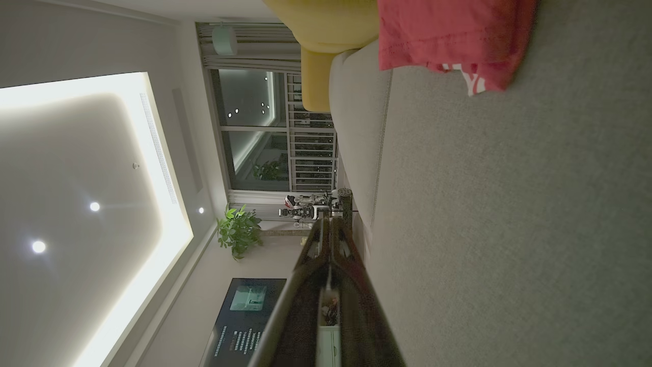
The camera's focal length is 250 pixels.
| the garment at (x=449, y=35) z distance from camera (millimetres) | 165 |
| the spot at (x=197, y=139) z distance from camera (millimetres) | 3575 |
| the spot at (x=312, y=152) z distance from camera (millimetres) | 4171 |
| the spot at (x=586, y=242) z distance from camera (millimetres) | 115 |
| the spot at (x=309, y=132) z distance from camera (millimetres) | 4037 |
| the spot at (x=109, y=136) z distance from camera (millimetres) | 2025 |
